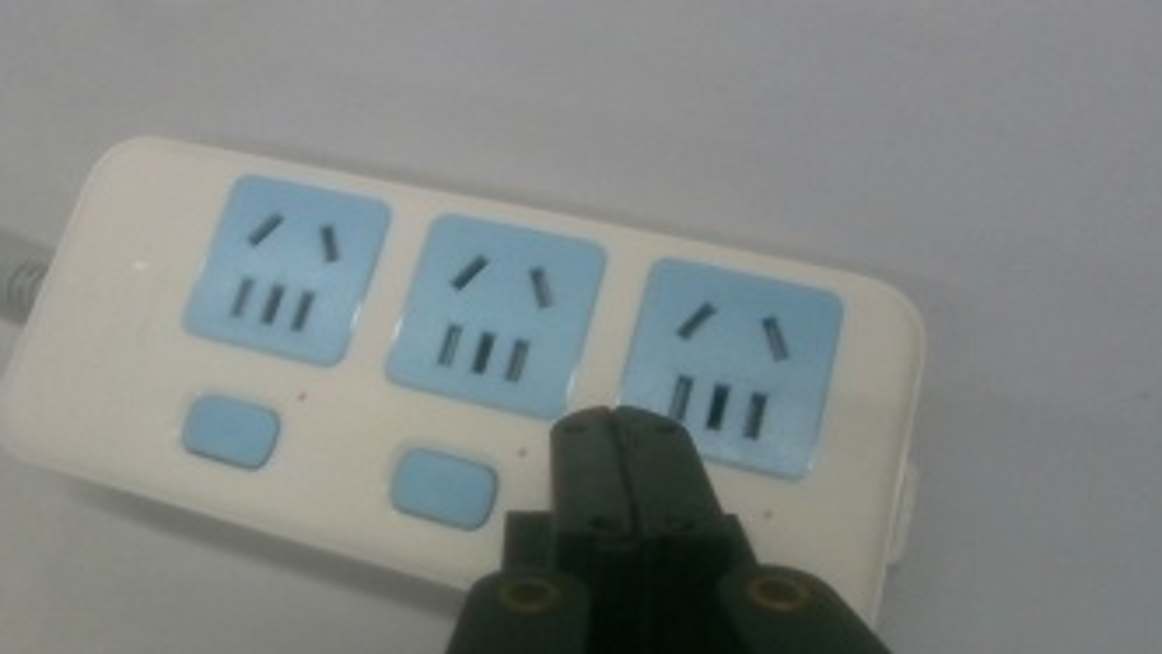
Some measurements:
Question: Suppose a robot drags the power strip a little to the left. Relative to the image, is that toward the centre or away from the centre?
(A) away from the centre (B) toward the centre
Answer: A

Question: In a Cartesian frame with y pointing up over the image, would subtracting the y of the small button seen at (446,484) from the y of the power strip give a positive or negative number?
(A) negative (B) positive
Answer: B

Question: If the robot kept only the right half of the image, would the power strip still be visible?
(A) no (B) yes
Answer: A

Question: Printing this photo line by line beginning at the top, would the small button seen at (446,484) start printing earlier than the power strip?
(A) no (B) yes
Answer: A

